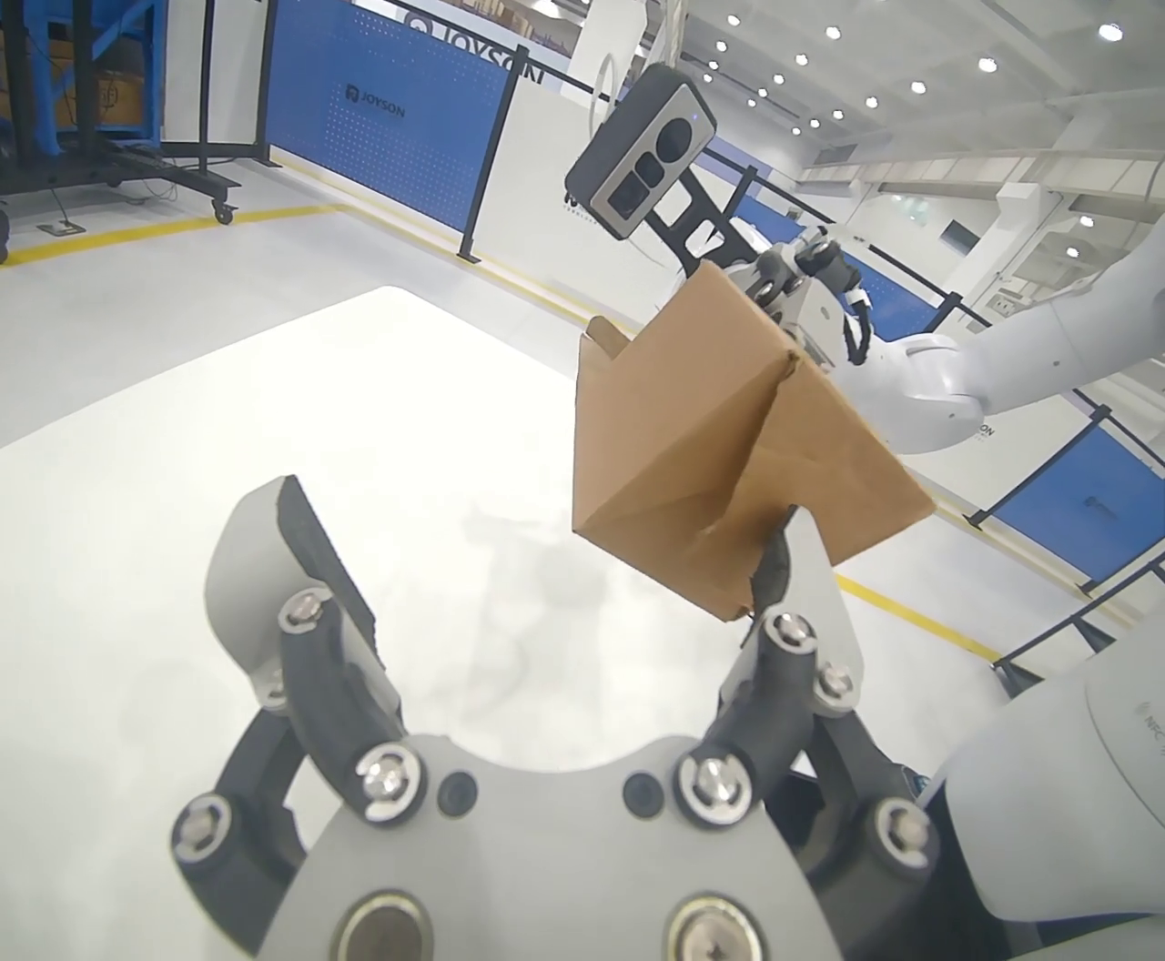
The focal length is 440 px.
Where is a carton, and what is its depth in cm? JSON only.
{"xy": [728, 438], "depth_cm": 11.7}
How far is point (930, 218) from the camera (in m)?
4.24
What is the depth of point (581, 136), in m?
2.45
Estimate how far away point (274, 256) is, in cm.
192.8
